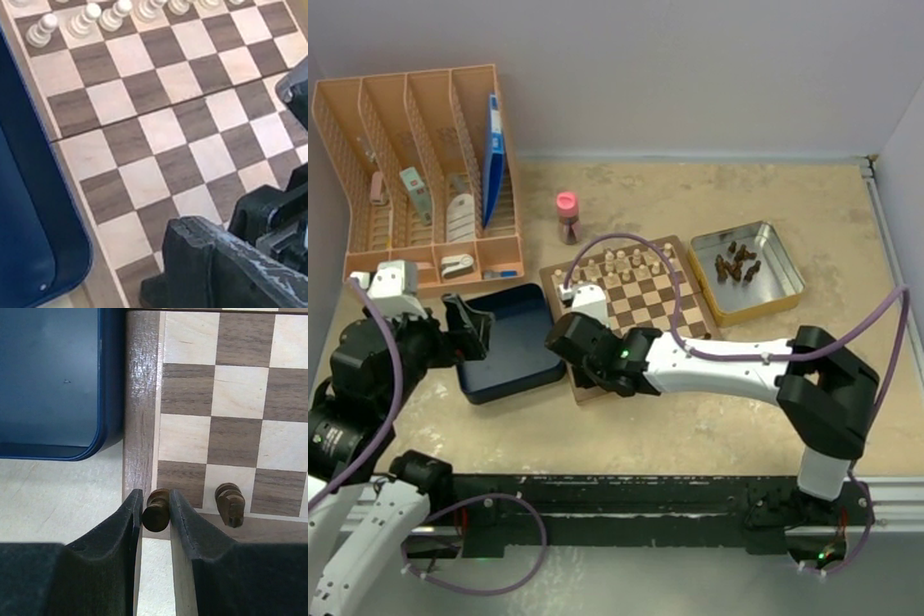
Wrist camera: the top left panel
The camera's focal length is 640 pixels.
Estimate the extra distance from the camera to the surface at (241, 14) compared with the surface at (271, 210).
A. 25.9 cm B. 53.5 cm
A.
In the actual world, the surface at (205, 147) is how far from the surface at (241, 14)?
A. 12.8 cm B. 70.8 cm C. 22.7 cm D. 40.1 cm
A.
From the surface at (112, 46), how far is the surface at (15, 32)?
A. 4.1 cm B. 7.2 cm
B.
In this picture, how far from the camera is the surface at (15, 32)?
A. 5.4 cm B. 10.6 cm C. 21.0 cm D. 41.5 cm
D.
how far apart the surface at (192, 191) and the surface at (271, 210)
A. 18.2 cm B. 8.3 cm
A.
